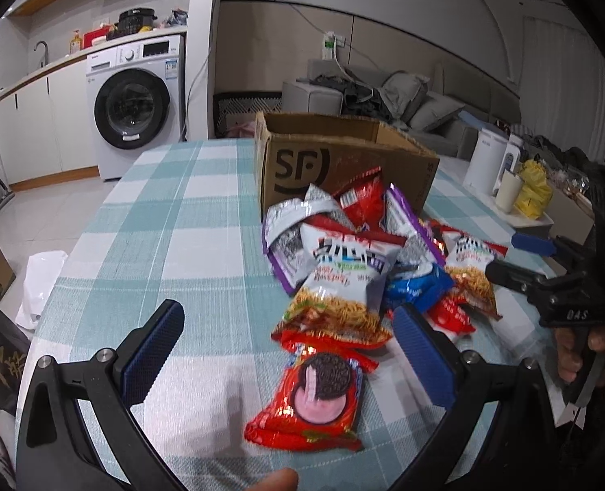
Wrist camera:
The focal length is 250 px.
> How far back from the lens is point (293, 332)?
about 18.2 centimeters
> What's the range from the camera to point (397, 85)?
about 152.6 centimeters
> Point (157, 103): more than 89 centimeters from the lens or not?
yes
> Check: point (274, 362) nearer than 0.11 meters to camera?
no
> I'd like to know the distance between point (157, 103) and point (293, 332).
about 154.6 centimeters
